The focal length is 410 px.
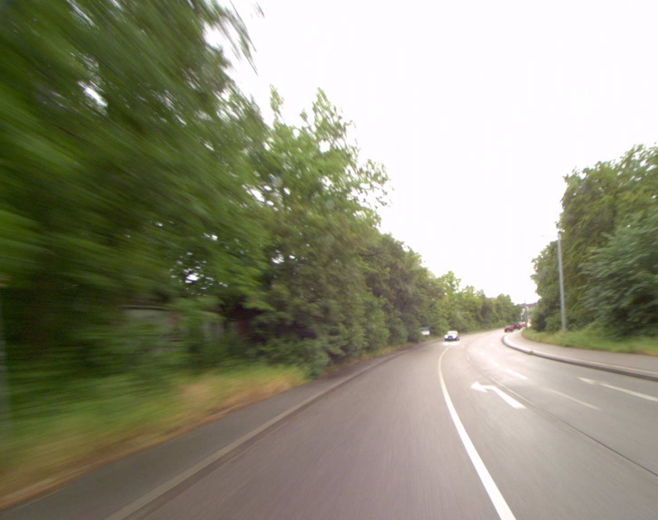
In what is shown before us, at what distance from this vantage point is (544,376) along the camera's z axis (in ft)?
43.1

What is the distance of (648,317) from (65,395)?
78.4 ft

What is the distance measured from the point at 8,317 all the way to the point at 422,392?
30.2 ft

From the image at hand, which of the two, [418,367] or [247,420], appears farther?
[418,367]

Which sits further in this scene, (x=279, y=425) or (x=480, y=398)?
(x=480, y=398)

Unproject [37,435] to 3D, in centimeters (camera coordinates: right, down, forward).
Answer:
(-351, 219, 546)

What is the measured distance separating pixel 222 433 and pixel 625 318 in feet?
73.1

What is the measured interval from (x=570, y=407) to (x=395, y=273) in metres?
29.6

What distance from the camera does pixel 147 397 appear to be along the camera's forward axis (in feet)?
27.0

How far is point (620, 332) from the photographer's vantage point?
20.6 meters

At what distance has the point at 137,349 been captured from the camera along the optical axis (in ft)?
26.5

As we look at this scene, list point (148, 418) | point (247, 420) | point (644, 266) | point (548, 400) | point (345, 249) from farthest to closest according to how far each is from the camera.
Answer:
point (644, 266)
point (345, 249)
point (548, 400)
point (247, 420)
point (148, 418)

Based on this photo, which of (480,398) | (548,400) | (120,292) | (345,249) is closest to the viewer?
(120,292)

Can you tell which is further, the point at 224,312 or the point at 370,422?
the point at 224,312

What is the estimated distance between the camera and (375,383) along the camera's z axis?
13906 millimetres

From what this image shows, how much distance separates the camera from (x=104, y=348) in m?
7.13

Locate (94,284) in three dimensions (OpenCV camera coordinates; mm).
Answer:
(-3603, 479, 7353)

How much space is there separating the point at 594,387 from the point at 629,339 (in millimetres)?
12636

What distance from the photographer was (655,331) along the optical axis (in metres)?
17.5

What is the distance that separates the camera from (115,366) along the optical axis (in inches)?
294

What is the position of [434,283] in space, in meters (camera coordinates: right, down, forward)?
(11.27, 2.29, 42.06)

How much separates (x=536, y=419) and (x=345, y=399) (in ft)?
17.1

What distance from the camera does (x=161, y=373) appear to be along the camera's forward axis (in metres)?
8.46
